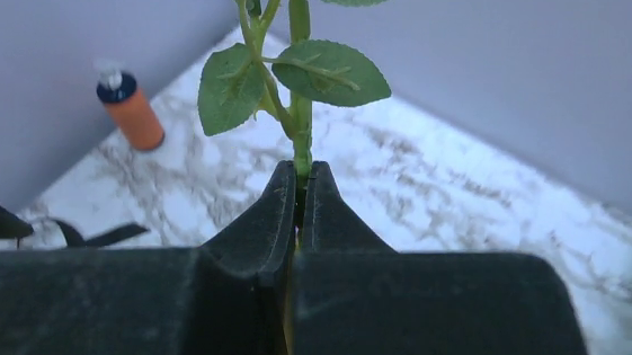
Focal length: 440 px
Q1. Pushed sideways the short way to the frame's border, which border does the small orange bottle @ (x=132, y=111) hit, left or right?
A1. Left.

Q2. Is the claim 'the small orange bottle @ (x=132, y=111) is not on the right side of the photo' correct?
A2. Yes.

